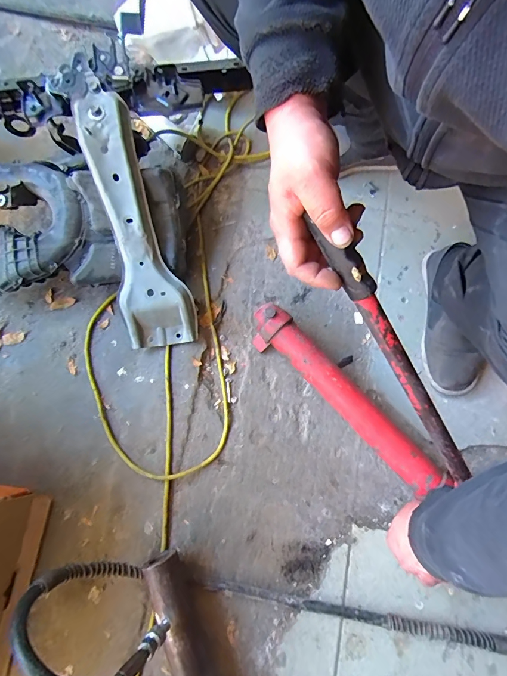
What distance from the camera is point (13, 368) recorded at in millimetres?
681

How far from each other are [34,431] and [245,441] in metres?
0.388

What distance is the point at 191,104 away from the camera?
0.603 meters

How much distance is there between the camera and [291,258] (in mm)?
341

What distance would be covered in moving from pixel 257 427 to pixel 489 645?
0.471m

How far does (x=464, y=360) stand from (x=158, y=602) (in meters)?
0.613

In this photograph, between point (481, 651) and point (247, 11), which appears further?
point (481, 651)

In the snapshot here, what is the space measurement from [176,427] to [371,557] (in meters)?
0.390

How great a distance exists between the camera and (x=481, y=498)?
32.5 cm

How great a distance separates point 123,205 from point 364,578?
0.732 meters

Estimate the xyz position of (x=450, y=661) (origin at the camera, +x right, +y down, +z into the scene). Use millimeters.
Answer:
(301, 496, 549)

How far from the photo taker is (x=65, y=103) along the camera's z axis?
1.943 feet

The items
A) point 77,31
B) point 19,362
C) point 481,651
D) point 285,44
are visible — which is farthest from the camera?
point 77,31

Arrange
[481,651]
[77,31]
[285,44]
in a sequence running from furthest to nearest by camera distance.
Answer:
[77,31]
[481,651]
[285,44]

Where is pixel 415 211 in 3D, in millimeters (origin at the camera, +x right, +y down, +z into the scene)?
(343, -267, 760)

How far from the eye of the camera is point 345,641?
55.6 cm

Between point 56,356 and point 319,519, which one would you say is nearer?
point 319,519

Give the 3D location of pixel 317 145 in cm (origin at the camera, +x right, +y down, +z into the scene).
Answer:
(5.2, -15.7, 29.2)

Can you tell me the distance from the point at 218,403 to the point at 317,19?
1.783ft

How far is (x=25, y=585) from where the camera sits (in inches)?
22.53

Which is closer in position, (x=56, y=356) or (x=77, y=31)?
(x=56, y=356)

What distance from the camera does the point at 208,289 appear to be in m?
0.706

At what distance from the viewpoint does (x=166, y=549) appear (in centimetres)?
58.4
